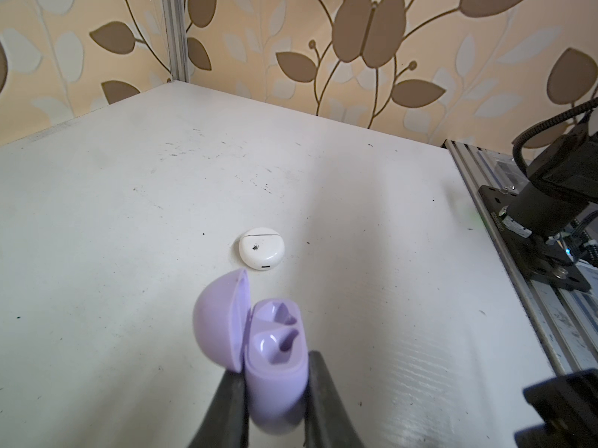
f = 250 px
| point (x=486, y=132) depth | 25 inches |
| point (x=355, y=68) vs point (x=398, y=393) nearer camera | Point (x=398, y=393) |
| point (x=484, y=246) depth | 14 inches |
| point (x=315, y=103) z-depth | 27 inches |
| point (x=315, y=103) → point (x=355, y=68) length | 5 inches |
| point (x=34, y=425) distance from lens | 6 inches |
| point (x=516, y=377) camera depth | 9 inches |
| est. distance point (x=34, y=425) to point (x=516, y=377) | 14 inches |
